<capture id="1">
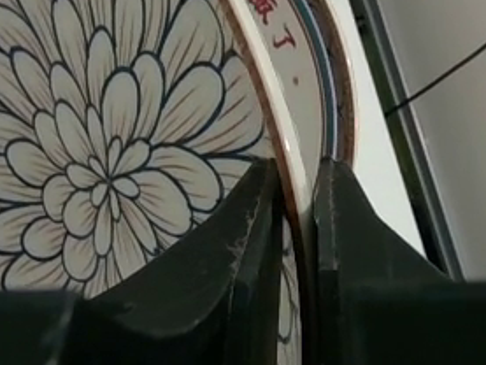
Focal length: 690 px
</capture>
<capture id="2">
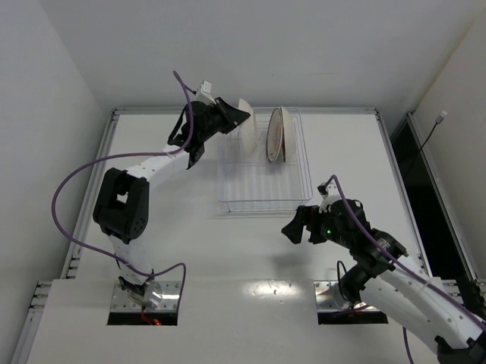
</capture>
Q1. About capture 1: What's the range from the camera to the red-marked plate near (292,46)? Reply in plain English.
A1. Its depth is about 27.7 cm.

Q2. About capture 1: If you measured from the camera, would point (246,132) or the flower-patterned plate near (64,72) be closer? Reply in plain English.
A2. Point (246,132) is closer to the camera.

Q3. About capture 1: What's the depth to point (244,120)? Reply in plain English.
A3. 16.2 cm from the camera.

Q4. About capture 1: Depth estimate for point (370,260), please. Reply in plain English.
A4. Its depth is about 8.8 cm.

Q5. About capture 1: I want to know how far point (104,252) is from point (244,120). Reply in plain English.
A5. Best guess: 7.3 cm.

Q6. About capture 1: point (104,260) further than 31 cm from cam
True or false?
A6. False.

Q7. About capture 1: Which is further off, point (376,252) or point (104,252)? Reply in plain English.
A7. I think point (104,252).

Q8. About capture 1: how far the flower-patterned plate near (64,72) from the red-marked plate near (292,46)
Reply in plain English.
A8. Around 10.1 cm, point to point.

